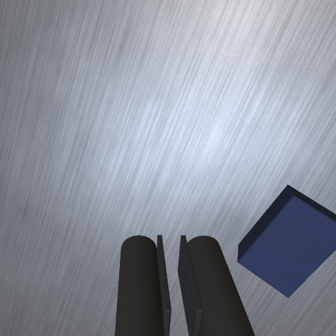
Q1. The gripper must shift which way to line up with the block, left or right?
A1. right

